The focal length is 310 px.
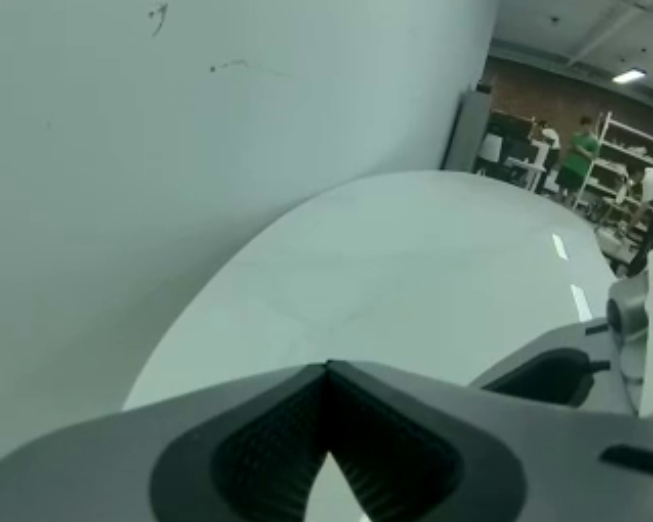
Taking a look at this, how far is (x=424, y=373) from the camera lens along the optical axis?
0.765ft

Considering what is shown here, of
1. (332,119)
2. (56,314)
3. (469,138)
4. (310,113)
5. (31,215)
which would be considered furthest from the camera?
(469,138)

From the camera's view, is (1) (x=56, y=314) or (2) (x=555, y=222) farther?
(2) (x=555, y=222)

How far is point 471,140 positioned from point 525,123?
277.8 cm

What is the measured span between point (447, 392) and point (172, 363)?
0.587ft

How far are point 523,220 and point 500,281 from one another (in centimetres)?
32.3

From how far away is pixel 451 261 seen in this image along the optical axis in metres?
0.39

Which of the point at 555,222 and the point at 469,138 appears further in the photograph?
the point at 469,138

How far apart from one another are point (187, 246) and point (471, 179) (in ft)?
2.62

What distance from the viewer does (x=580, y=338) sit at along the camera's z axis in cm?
15.6

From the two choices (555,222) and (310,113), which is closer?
(310,113)

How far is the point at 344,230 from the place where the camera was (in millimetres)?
403

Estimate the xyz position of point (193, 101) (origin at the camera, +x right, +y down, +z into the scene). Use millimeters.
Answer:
(-111, -130, 222)

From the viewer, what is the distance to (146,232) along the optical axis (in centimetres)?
24.1

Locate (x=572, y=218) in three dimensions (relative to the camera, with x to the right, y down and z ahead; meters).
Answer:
(0.673, -0.097, 0.717)

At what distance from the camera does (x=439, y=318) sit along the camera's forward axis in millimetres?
289

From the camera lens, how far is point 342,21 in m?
0.33

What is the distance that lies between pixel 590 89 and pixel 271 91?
589.1 cm

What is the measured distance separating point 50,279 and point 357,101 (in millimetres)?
471

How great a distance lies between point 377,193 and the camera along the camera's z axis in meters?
0.55

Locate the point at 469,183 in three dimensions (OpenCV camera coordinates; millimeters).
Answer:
(391, -203, 779)

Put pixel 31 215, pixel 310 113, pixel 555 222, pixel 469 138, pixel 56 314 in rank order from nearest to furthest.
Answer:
1. pixel 31 215
2. pixel 56 314
3. pixel 310 113
4. pixel 555 222
5. pixel 469 138

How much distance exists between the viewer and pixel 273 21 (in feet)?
0.81
